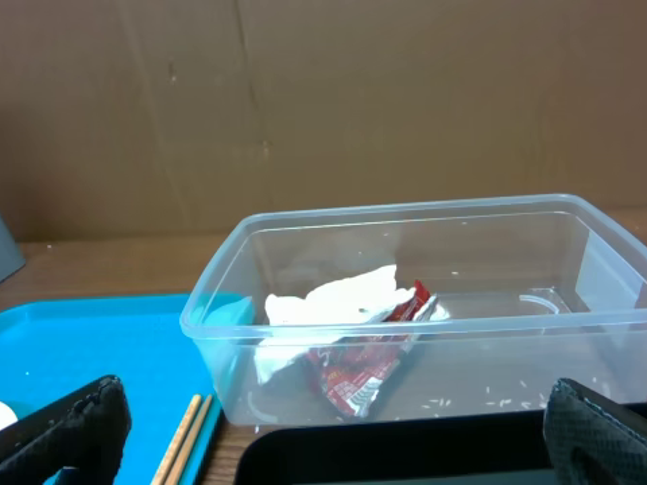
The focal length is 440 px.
pixel (x=572, y=167) camera distance: 22.2 inches
spatial distance pixel (x=635, y=336) to pixel (x=14, y=299): 25.3 inches
viewer distance to pixel (x=406, y=229): 16.3 inches
measured distance pixel (x=574, y=283) to pixel (x=572, y=167): 9.6 inches
front-most of pixel (x=635, y=336), pixel (x=568, y=143): Pixel (x=635, y=336)
pixel (x=14, y=299) camera distance: 21.6 inches
